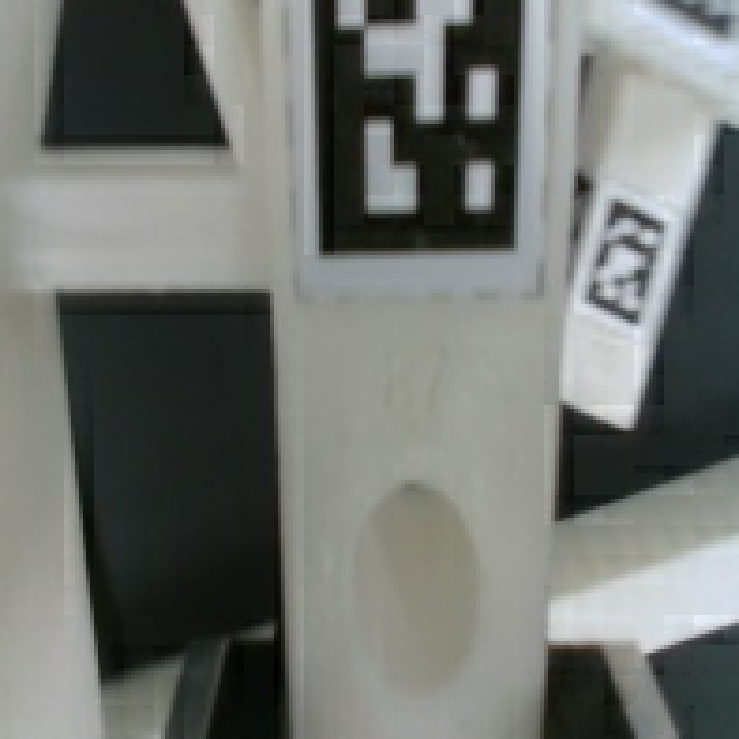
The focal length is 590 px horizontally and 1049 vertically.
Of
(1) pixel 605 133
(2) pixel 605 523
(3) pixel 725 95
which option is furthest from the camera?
(2) pixel 605 523

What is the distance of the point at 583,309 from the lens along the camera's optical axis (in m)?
0.199

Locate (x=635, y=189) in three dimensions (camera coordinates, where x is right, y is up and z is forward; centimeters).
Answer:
(8.6, 3.3, 19.2)

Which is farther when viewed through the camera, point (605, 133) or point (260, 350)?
point (260, 350)

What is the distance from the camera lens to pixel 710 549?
8.17 inches

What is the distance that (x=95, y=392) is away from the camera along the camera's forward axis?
9.15 inches

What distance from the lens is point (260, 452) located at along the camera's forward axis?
23.6 centimetres

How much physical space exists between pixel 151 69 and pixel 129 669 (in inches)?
5.65

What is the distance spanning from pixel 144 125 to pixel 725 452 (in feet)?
0.755

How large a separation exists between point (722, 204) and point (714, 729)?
13.3cm

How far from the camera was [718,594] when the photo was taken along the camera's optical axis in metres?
0.210

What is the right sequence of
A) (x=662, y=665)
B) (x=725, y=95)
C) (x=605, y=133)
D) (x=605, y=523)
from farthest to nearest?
(x=662, y=665) > (x=605, y=523) > (x=605, y=133) > (x=725, y=95)

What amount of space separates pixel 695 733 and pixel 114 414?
10.15 inches

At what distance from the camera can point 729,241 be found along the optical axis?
0.712 ft

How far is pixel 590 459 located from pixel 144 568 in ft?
0.603

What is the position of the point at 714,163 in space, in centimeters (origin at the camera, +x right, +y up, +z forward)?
(12.3, 4.1, 21.2)

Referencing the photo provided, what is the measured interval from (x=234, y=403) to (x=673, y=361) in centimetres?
16.9

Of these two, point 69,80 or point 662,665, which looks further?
point 662,665

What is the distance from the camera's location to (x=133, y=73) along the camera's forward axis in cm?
20.8

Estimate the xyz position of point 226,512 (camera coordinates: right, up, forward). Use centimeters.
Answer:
(-5.8, -3.3, 24.2)

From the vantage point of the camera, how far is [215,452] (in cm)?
23.7

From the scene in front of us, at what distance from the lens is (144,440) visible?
23.7cm

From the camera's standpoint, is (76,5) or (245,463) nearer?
(76,5)
